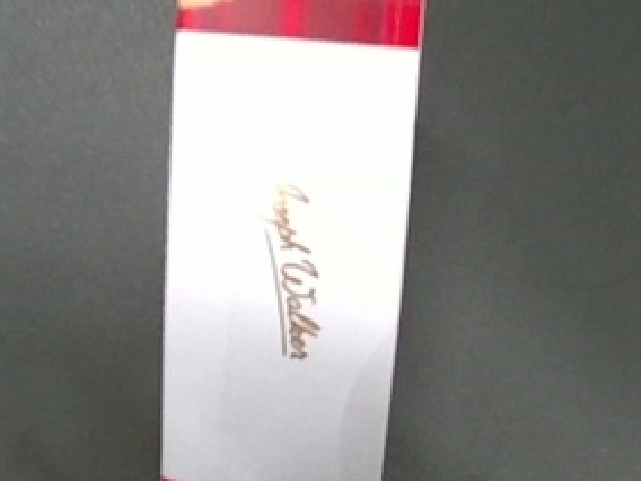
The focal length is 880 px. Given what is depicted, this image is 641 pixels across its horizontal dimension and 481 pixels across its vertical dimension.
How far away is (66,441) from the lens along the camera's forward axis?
215mm

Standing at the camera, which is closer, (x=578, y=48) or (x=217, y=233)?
(x=217, y=233)

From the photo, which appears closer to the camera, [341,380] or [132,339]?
[341,380]

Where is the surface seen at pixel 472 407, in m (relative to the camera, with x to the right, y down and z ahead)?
(0.039, 0.043, 0.228)

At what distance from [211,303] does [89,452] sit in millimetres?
92

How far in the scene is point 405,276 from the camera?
0.223m

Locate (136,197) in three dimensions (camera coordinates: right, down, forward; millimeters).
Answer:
(-45, -10, 211)

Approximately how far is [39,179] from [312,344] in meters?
0.095

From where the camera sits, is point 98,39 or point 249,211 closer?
point 249,211

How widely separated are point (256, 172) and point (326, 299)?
2.4cm

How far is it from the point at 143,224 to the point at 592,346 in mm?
119

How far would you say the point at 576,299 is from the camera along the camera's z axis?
0.747 ft

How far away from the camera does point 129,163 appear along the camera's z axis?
20.9 centimetres

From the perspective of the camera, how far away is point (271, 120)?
0.142 m

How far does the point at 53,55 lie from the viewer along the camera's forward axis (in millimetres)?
204

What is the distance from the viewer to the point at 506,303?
226 millimetres

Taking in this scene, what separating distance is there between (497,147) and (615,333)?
5.8cm

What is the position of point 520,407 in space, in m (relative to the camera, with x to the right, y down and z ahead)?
(0.051, 0.043, 0.229)

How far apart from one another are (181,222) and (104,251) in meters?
0.074

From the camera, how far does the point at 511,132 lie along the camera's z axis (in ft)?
0.725

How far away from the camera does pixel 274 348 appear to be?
0.146 metres
